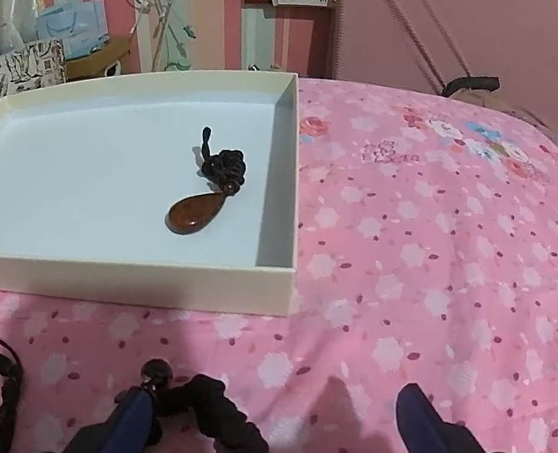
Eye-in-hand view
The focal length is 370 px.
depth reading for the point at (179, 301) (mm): 163
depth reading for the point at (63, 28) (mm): 740
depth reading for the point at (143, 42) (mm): 891
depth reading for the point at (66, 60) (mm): 643
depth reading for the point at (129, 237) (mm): 201
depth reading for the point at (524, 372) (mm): 143
